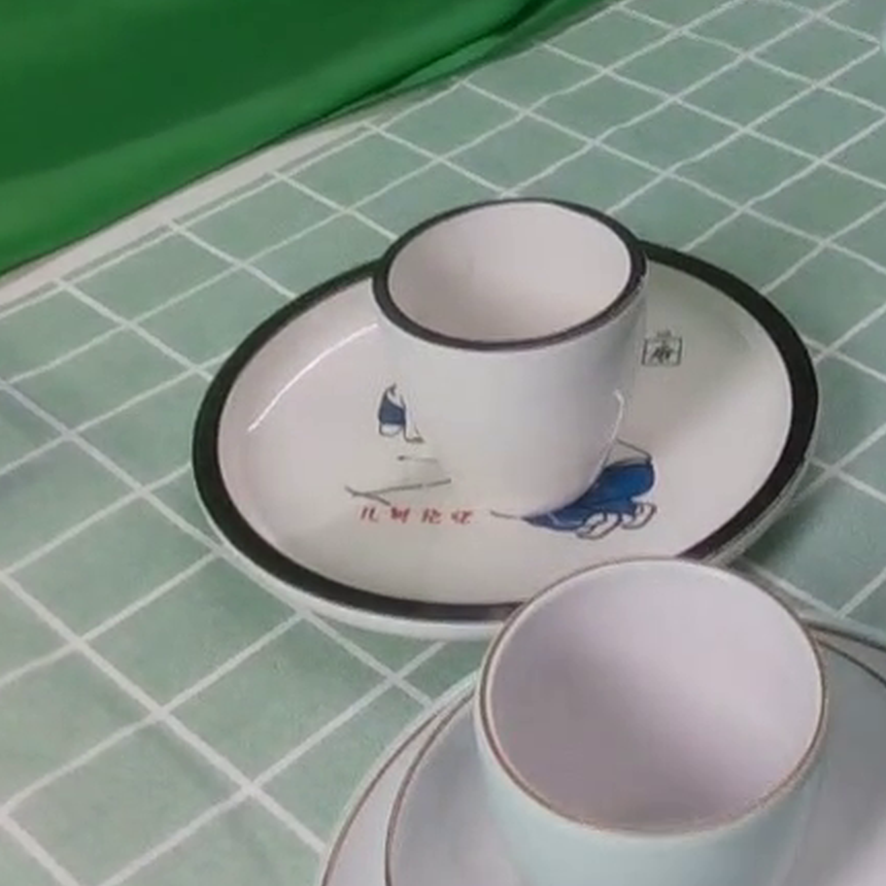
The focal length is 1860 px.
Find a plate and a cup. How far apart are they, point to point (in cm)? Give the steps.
Plate: at (334, 509), depth ≈ 55.8 cm
Cup: at (656, 668), depth ≈ 41.4 cm
Difference in the image plane ≈ 10.2 cm
Depth difference = 55.8 − 41.4 = 14.4 cm
Straight-line distance = √(difference in the image plane² + depth difference²) = √(10.2² + 14.4²) = 17.6 cm
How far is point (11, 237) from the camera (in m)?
0.68
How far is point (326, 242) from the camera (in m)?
0.69
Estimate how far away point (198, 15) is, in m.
0.72
